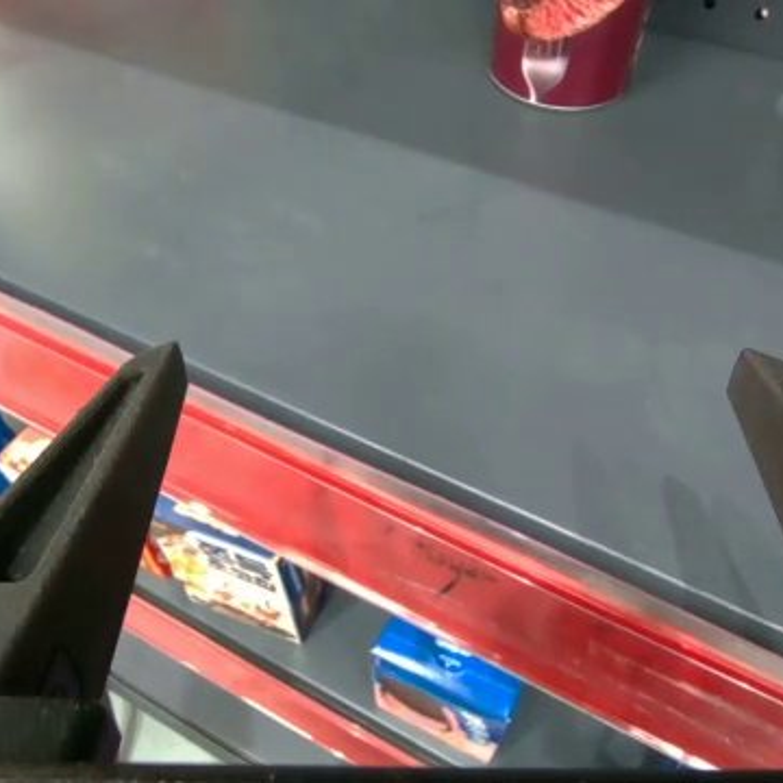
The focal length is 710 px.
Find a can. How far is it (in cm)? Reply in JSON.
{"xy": [568, 42], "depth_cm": 32.0}
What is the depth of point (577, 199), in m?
0.317
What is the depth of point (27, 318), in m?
0.267
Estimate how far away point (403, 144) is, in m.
0.331
